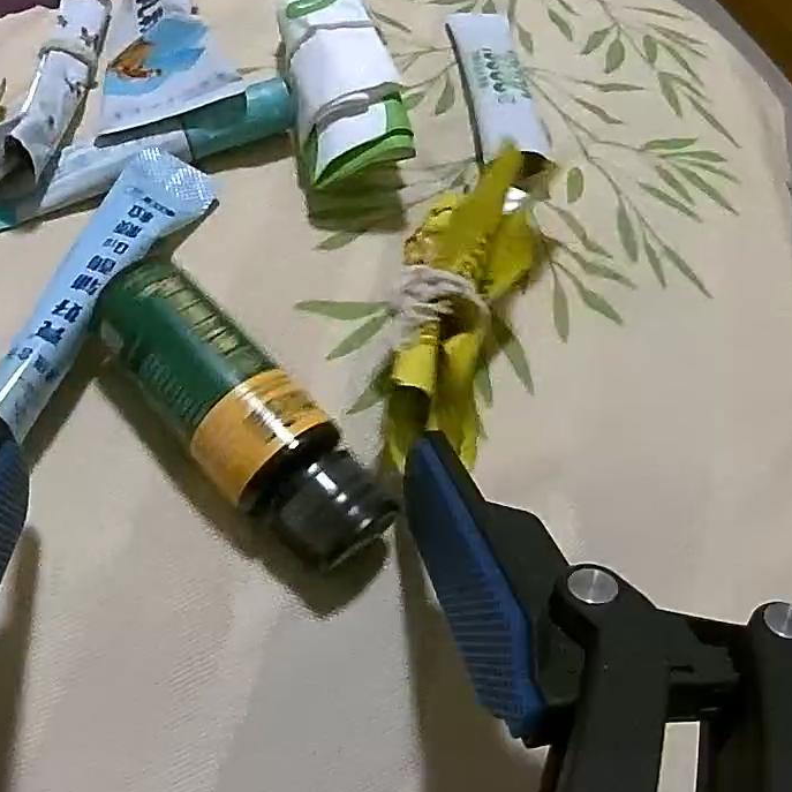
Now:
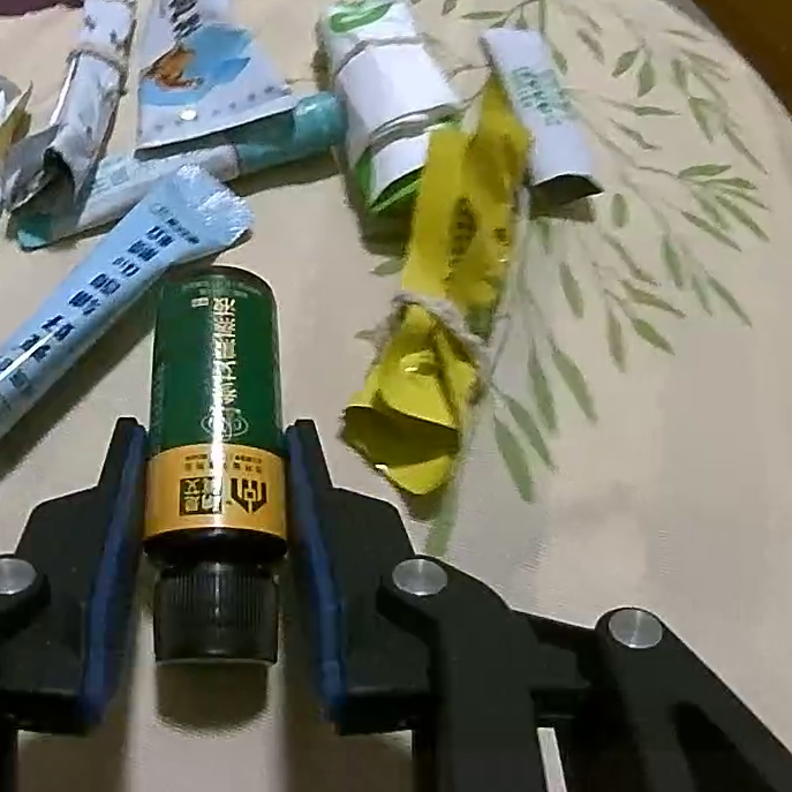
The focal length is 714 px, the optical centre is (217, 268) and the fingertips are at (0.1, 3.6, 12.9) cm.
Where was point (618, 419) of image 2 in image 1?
[557, 388]
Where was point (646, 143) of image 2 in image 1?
[609, 118]
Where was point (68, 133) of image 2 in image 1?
[29, 122]
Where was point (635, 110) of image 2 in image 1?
[600, 86]
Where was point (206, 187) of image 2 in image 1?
[169, 167]
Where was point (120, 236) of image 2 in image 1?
[105, 217]
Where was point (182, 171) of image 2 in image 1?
[143, 154]
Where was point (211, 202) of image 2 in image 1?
[175, 179]
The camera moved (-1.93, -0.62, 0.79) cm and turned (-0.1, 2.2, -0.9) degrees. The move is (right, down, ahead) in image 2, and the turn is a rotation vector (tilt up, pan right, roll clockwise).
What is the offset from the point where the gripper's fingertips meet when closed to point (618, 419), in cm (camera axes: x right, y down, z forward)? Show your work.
In image 1: (557, 388)
Lens distortion: too large to triangulate
Depth ≈ 13.5 cm
Right of the camera ≈ 8.7 cm
Down from the camera ≈ 3.3 cm
Offset = (right, down, depth) - fingertips = (8.7, 3.3, 13.5) - (0.1, 3.6, 12.9) = (8.6, -0.3, 0.6) cm
Between the fingers? no
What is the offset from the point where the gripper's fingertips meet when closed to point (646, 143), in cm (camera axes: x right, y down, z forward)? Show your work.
In image 1: (609, 118)
Lens distortion: too large to triangulate
Depth ≈ 19.6 cm
Right of the camera ≈ 13.7 cm
Down from the camera ≈ -4.0 cm
Offset = (right, down, depth) - fingertips = (13.7, -4.0, 19.6) - (0.1, 3.6, 12.9) = (13.6, -7.6, 6.7) cm
Between the fingers? no
